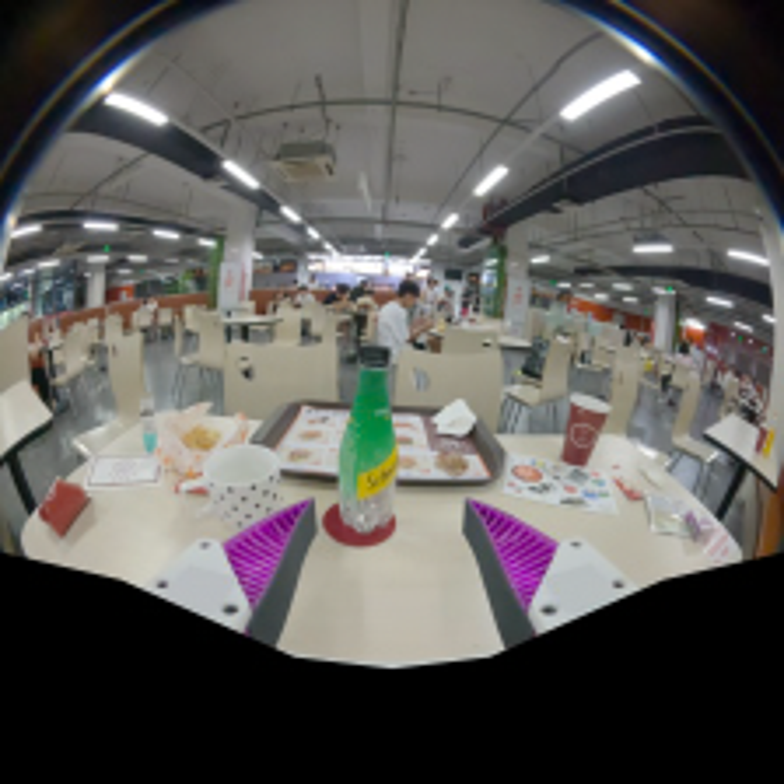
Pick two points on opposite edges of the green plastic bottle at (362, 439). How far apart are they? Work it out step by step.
Real span ≈ 4.9 cm
Edges: (341, 439), (393, 439)
Apparent span = 393 − 341 = 52 px
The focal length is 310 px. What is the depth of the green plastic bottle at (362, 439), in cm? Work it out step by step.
Distance from the camera = focal length × real span ÷ apparent span = 310 × 4.9 ÷ 52 = 29.2 cm
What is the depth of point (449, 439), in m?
0.580
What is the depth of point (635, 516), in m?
0.336
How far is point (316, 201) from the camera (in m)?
5.530
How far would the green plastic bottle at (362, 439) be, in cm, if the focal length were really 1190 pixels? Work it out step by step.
Distance from the camera = focal length × real span ÷ apparent span = 1190 × 4.9 ÷ 52 = 112.1 cm
